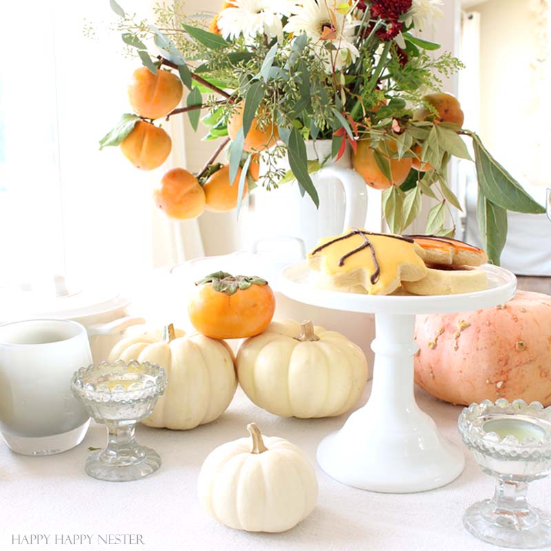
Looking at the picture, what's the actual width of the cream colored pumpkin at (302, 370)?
That'd be about 11.6 cm.

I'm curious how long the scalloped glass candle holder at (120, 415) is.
9.8 cm end to end.

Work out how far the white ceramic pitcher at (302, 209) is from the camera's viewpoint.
Roughly 105.1 cm.

